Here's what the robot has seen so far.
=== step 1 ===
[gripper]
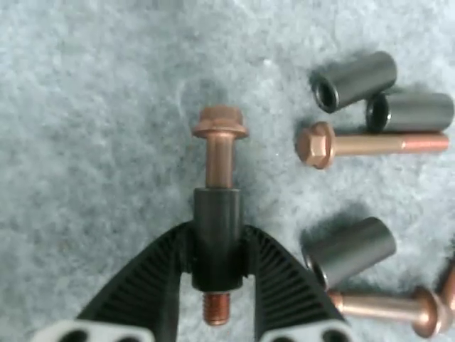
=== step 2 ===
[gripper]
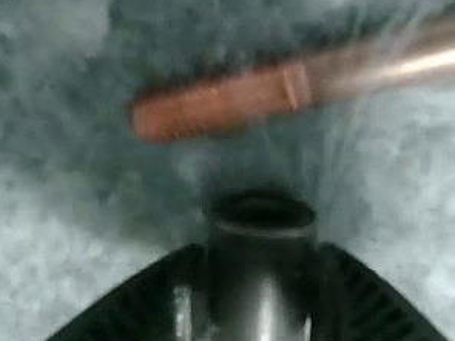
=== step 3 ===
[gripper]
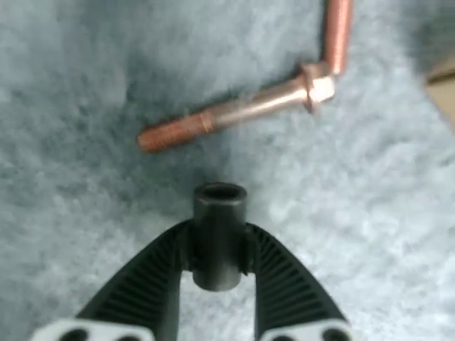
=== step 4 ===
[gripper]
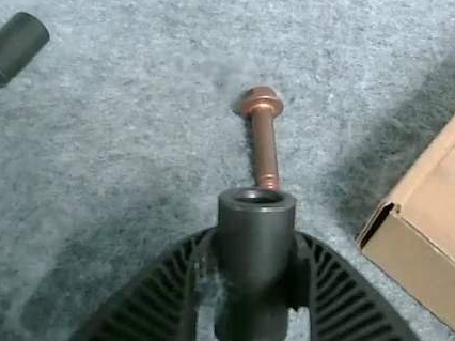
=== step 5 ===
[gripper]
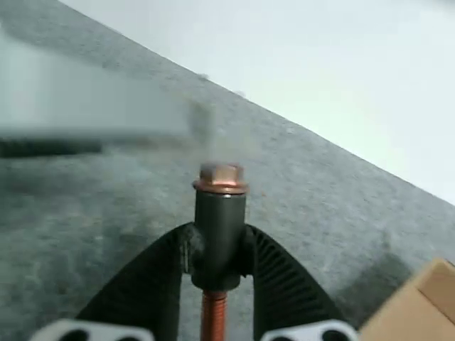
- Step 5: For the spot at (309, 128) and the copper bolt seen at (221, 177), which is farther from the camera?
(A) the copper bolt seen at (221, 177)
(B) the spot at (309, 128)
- (B)
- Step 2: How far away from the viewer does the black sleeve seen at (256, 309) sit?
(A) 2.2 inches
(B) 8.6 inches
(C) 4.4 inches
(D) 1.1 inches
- (C)
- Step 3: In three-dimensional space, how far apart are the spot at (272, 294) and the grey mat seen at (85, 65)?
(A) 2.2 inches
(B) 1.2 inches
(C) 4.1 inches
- (C)
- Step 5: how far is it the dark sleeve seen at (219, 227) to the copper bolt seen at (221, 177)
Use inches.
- 0.7 inches
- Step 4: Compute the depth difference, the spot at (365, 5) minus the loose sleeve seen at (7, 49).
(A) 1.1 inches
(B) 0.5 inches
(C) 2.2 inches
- (C)
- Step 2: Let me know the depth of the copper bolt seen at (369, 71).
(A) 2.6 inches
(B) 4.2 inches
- (B)
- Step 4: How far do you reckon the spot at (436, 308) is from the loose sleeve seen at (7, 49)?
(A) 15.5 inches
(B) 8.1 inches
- (B)
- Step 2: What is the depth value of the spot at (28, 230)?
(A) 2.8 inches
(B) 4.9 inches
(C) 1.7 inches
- (B)
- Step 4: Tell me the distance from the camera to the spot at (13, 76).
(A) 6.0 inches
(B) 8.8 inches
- (B)
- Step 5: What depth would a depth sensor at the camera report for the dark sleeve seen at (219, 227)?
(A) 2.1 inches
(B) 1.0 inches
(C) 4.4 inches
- (C)
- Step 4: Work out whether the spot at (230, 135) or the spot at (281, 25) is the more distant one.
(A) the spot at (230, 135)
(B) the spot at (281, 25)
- (B)
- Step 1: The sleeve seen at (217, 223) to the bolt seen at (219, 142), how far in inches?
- 1.1 inches
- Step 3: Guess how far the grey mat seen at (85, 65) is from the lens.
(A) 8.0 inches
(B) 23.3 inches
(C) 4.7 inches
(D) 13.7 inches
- (C)
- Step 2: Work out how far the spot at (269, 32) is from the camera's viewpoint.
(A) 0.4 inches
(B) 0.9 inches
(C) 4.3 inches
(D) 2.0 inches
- (C)
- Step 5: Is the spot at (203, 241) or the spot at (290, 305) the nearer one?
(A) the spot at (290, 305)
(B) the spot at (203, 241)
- (A)
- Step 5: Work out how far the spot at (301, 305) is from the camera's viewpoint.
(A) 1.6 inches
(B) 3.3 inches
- (B)
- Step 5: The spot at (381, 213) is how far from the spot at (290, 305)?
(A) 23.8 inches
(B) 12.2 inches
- (B)
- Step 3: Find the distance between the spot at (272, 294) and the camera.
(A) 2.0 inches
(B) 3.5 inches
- (B)
